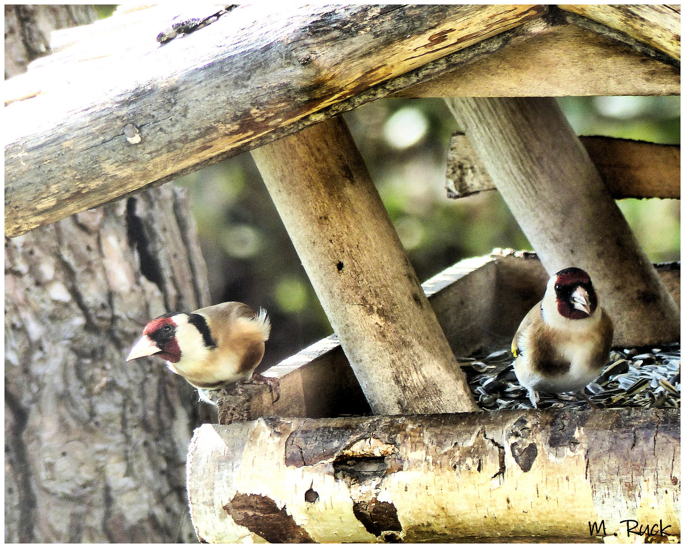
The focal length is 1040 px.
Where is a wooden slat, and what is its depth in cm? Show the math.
Pixel: (556, 68)
Edges: (394, 95), (677, 66)
Size in pixels = sqrt((677 - 394)^2 + (95 - 66)^2) = 284 px
True size: about 16.6 cm
Distance = focal length * true size / size in pixels = 1040 * 16.6 / 284 = 60.8 cm
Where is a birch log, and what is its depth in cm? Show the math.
Pixel: (437, 477)
Edges: (187, 484), (677, 470)
Size in pixels = sqrt((677 - 187)^2 + (484 - 470)^2) = 490 px
True size: about 30.1 cm
Distance = focal length * true size / size in pixels = 1040 * 30.1 / 490 = 63.9 cm
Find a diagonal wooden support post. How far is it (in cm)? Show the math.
Pixel: (361, 271)
Edges: (293, 136), (431, 411)
Size in pixels = sqrt((431 - 293)^2 + (411 - 136)^2) = 308 px
True size: about 21.7 cm
Distance = focal length * true size / size in pixels = 1040 * 21.7 / 308 = 73.3 cm
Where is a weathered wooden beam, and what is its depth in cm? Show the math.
Pixel: (210, 95)
Edges: (5, 161), (543, 9)
Size in pixels = sqrt((543 - 5)^2 + (161 - 9)^2) = 559 px
True size: about 31.1 cm
Distance = focal length * true size / size in pixels = 1040 * 31.1 / 559 = 57.9 cm
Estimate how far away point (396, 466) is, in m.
0.645
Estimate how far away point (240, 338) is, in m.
0.761
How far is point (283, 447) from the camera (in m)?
0.660
